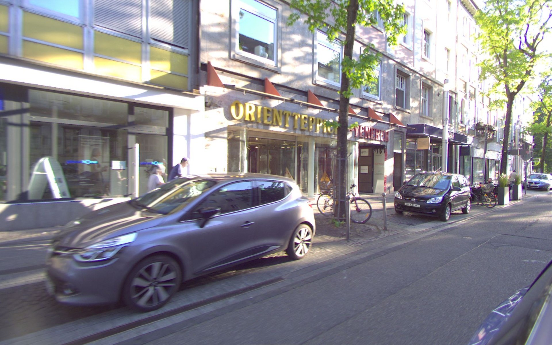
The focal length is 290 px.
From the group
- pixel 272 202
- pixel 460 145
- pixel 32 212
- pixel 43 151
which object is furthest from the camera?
pixel 460 145

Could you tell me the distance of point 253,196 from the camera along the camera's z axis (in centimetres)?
440

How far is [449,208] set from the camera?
903 cm

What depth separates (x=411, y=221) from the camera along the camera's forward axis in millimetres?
8470

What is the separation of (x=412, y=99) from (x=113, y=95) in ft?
56.0

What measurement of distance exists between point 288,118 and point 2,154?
8300mm

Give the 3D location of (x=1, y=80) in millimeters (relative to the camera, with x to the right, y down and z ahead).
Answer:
(-5692, -1784, 5998)

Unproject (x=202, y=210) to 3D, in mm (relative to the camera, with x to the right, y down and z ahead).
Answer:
(-1239, 700, 5060)

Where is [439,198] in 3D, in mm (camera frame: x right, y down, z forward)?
(5255, 881, 8975)

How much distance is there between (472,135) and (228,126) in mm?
24983

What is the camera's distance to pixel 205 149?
8.99 metres

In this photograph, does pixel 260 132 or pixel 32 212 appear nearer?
pixel 32 212

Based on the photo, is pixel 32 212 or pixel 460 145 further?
pixel 460 145

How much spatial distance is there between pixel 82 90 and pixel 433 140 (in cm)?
2181

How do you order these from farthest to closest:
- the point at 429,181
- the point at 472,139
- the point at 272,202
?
1. the point at 472,139
2. the point at 429,181
3. the point at 272,202

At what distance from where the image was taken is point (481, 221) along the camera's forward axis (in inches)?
347

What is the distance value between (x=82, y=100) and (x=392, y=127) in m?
15.0

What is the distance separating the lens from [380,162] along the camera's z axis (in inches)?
645

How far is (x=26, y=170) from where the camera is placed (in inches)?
249

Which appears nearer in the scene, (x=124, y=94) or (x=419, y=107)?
(x=124, y=94)

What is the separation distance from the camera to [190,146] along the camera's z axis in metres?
8.68

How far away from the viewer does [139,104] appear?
307 inches

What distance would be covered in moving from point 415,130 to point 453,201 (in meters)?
9.49
